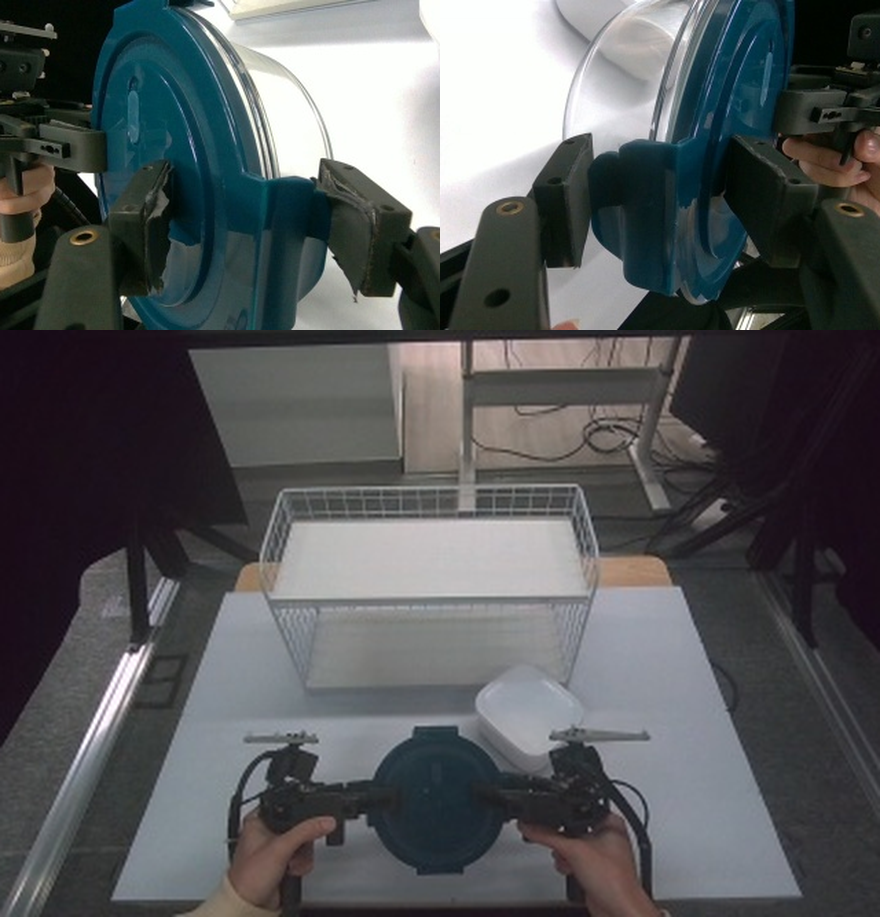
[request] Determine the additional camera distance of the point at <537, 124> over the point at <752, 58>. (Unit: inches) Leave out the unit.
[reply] 3.0
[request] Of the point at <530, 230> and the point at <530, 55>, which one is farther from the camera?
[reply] point at <530, 55>
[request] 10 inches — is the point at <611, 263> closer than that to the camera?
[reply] Yes
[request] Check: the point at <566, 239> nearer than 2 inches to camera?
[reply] No
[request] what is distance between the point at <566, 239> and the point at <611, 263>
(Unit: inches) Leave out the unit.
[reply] 5.3
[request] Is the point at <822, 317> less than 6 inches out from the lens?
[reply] Yes
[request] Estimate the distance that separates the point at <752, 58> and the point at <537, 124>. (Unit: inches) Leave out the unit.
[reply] 5.7
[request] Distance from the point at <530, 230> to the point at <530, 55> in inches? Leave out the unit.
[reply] 7.4
